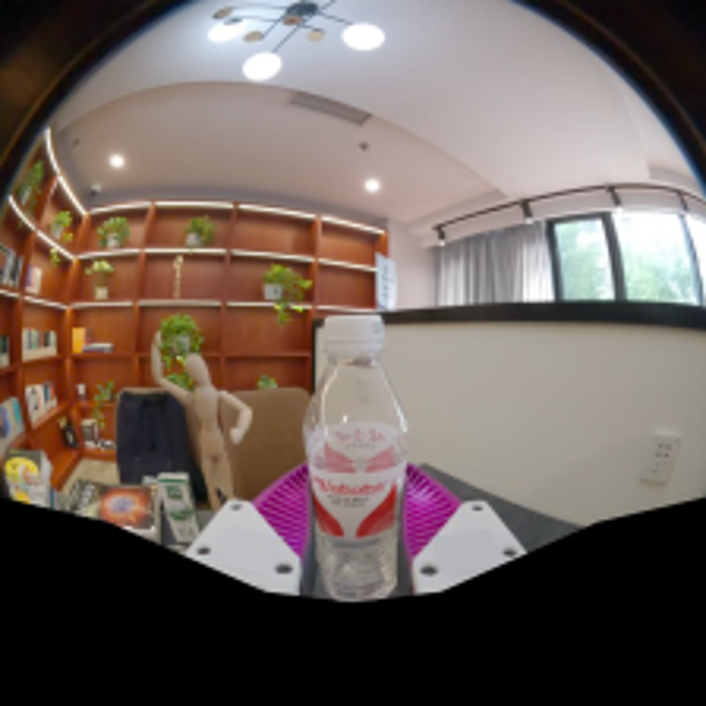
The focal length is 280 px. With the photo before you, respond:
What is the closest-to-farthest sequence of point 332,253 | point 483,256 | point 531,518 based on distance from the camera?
point 531,518 < point 483,256 < point 332,253

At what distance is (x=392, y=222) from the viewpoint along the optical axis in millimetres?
2703

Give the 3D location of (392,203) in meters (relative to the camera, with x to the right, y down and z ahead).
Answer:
(0.372, -1.443, 2.385)

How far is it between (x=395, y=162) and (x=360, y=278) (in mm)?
1314

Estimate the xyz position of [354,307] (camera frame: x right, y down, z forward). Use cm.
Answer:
(0.5, -45.5, 278.2)

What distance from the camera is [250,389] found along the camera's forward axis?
228.4 centimetres

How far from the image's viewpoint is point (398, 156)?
1621 mm

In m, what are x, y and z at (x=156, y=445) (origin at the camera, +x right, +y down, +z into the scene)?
(-0.708, 0.336, 0.749)

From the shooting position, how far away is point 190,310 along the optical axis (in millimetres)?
2010

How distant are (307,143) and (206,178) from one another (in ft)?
3.110

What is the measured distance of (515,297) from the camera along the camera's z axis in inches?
85.46

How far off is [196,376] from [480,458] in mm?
584

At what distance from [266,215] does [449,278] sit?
197.3cm

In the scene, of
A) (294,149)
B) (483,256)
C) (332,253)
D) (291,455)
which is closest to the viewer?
(291,455)

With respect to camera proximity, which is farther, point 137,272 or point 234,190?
point 234,190

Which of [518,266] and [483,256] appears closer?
[518,266]

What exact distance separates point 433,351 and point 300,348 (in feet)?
6.399

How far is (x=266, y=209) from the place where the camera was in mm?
2132

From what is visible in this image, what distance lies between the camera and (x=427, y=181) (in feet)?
6.346

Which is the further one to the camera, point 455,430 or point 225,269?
point 225,269

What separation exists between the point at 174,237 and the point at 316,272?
1.378 m

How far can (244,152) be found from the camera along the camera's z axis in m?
1.486

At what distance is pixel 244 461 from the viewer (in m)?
0.895
